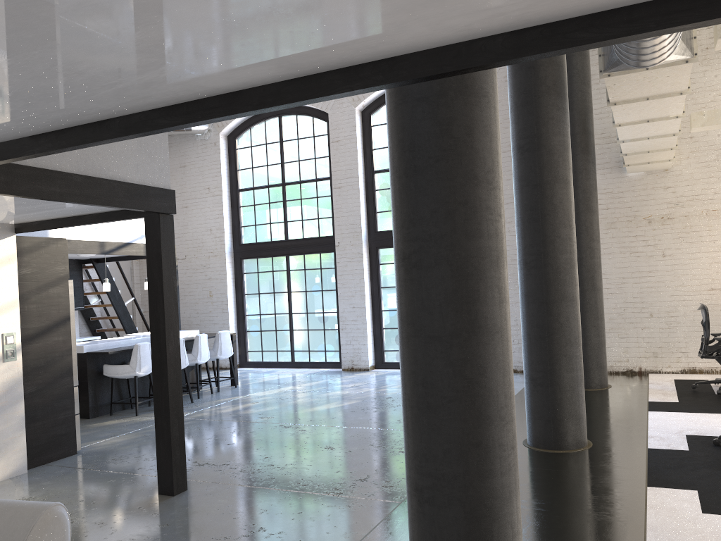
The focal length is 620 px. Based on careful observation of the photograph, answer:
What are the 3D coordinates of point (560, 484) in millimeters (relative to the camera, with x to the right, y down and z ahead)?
(1477, 1515, 4620)

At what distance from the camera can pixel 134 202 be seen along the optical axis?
15.1 feet

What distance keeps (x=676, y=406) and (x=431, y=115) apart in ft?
19.0

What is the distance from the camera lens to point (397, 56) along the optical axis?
2.00 meters

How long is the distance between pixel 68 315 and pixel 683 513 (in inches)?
222

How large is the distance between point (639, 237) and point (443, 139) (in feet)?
25.0

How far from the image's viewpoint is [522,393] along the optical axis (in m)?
8.30

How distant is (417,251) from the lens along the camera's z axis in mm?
2768

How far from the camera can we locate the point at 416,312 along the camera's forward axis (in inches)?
110

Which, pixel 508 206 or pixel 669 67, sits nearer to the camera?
pixel 669 67

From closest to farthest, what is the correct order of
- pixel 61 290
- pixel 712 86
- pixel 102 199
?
pixel 102 199 < pixel 61 290 < pixel 712 86

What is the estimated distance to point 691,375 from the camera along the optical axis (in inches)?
354

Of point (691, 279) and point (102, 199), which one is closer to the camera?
point (102, 199)

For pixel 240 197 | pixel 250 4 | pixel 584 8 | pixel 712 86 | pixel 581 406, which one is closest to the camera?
pixel 250 4

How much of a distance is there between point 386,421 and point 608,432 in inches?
92.2

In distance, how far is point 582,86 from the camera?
8.34 metres

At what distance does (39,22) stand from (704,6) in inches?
68.2

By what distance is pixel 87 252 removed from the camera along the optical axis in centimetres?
889

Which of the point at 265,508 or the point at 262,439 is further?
the point at 262,439

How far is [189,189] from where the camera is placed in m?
12.9

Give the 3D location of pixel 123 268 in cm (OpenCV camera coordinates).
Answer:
(-500, -26, 1317)

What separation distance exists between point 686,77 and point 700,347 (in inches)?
173

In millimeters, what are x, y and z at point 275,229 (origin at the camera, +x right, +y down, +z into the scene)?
(-1683, -1008, 12385)
